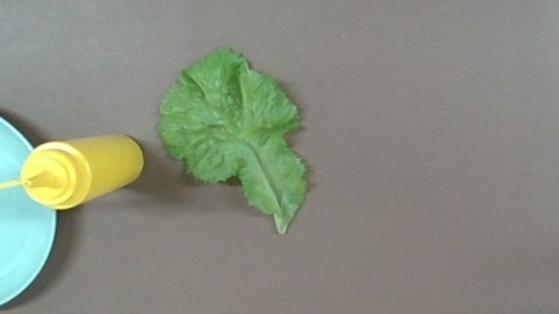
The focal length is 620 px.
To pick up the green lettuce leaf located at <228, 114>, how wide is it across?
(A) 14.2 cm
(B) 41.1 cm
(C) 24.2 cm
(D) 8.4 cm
A
